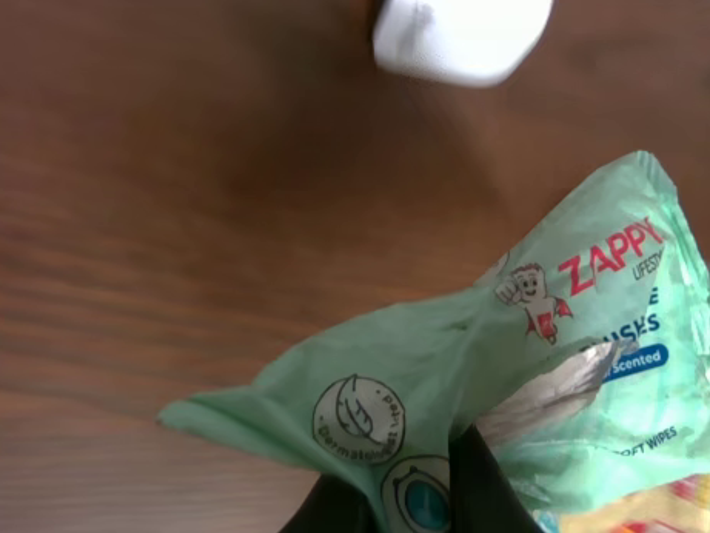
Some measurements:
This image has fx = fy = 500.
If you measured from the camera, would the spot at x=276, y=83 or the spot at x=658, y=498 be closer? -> The spot at x=658, y=498
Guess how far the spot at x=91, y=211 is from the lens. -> 24.4 centimetres
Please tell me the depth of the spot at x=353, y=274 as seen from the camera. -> 27.9 centimetres
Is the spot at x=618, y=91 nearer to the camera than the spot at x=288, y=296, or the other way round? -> The spot at x=288, y=296
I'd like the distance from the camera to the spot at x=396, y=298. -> 28.5 centimetres
